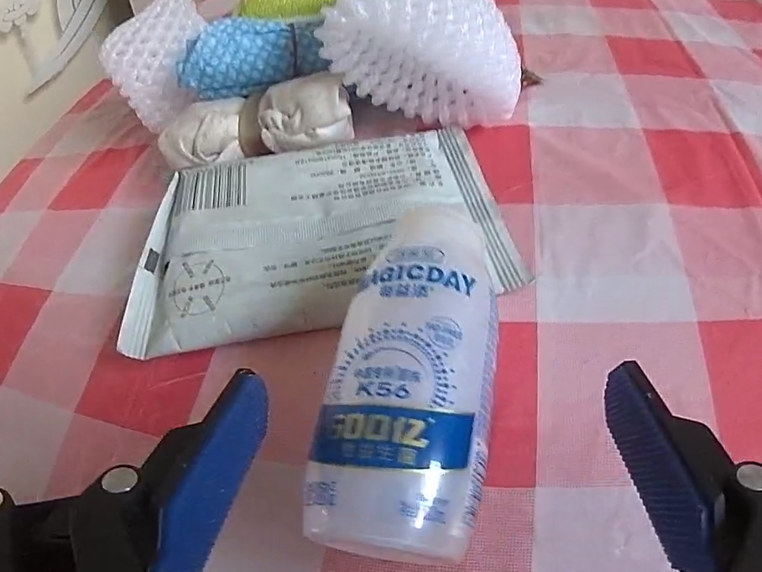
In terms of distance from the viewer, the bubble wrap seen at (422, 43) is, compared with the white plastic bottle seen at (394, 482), farther.
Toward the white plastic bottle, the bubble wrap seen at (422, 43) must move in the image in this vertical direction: down.
